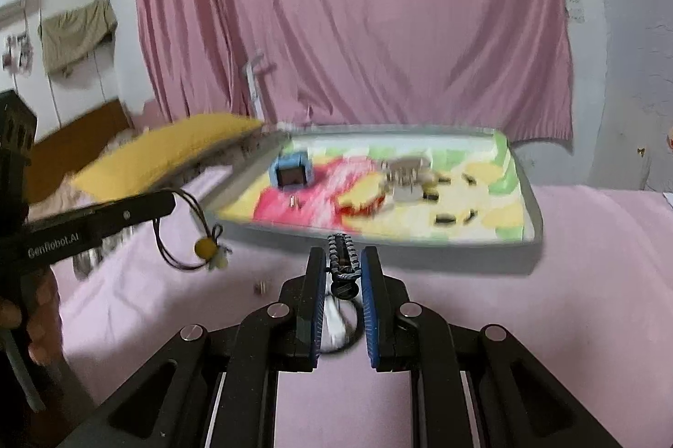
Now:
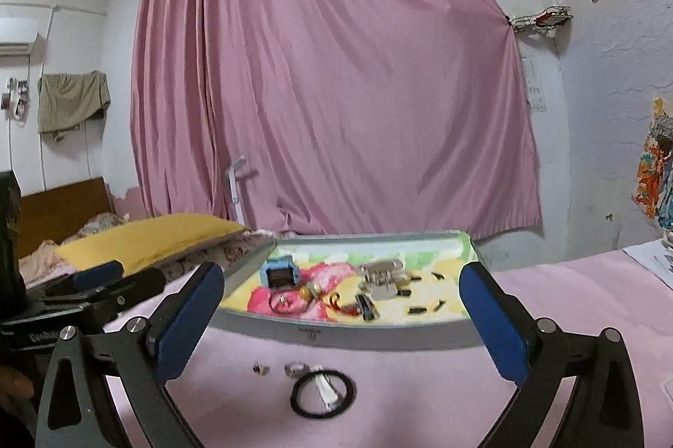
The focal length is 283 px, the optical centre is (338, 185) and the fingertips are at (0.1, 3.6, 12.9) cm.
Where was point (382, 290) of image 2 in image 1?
[406, 192]
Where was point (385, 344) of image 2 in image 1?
[408, 262]
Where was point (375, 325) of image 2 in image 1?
[396, 240]
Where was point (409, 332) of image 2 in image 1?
[434, 252]
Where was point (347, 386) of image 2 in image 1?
[359, 315]
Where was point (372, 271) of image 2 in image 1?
[396, 168]
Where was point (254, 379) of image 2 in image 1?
[254, 303]
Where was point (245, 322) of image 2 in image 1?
[248, 233]
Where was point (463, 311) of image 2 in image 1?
[498, 228]
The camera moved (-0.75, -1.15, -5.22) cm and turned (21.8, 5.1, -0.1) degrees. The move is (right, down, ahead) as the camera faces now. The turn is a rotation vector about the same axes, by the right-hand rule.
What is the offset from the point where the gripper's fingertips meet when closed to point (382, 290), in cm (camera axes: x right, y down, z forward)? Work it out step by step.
In image 1: (406, 192)
Lens distortion: too large to triangulate
Estimated depth ≈ 33.0 cm
Right of the camera ≈ 5.5 cm
Down from the camera ≈ 13.0 cm
Offset = (right, down, depth) - fingertips = (5.5, 13.0, 33.0) - (0.1, 3.6, 12.9) = (5.4, 9.4, 20.1) cm
Would closing now pinch that exact spot? no
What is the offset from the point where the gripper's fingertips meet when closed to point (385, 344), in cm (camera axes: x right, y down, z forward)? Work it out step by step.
In image 1: (408, 262)
Lens distortion: too large to triangulate
Estimated depth ≈ 23.3 cm
Right of the camera ≈ 4.4 cm
Down from the camera ≈ 14.9 cm
Offset = (right, down, depth) - fingertips = (4.4, 14.9, 23.3) - (0.1, 3.6, 12.9) = (4.3, 11.3, 10.4) cm
Would closing now pinch that exact spot? no
